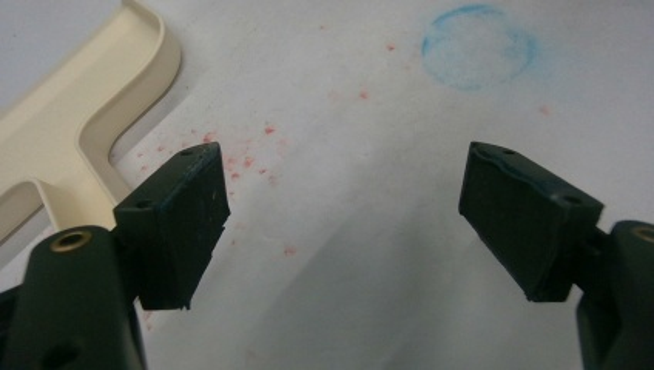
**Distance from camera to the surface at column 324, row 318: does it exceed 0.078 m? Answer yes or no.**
yes

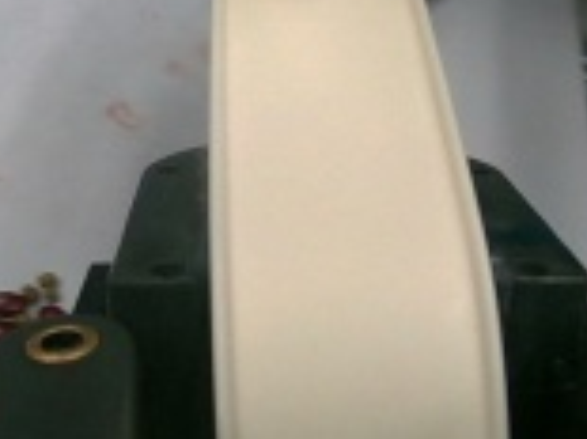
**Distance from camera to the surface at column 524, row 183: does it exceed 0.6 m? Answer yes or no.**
no

